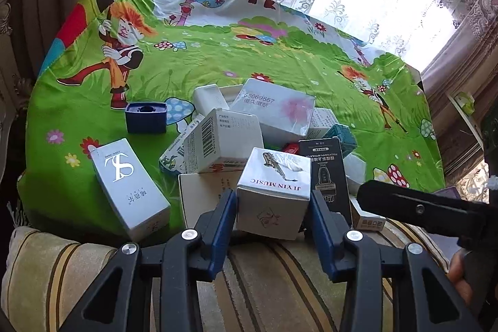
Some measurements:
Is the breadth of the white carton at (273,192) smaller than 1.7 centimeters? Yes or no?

no

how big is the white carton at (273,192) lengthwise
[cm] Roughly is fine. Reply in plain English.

From one end to the other, the white carton at (273,192) is roughly 5 centimeters.

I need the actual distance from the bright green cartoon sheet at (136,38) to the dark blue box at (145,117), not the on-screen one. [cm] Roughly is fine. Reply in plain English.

The actual distance between the bright green cartoon sheet at (136,38) and the dark blue box at (145,117) is close to 24 centimeters.

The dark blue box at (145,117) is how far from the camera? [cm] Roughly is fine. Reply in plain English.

The dark blue box at (145,117) appears at a camera distance of 20 centimeters.

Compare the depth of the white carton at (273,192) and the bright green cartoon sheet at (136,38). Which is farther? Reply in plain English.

Of the white carton at (273,192) and the bright green cartoon sheet at (136,38), the one with the larger depth is the bright green cartoon sheet.

